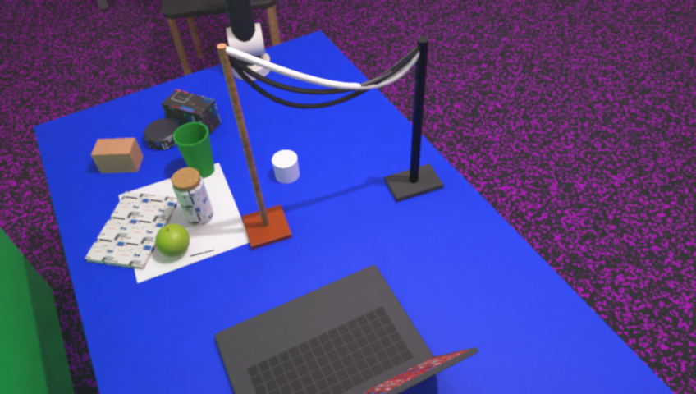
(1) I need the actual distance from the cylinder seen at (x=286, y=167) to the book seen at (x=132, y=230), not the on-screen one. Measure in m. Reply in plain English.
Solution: Going straight from the cylinder seen at (x=286, y=167) to the book seen at (x=132, y=230) covers 0.350 m.
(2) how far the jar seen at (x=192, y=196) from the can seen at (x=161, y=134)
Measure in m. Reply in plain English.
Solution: The direct distance between the jar seen at (x=192, y=196) and the can seen at (x=161, y=134) works out to 0.302 m.
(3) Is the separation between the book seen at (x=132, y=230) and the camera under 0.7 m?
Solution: no
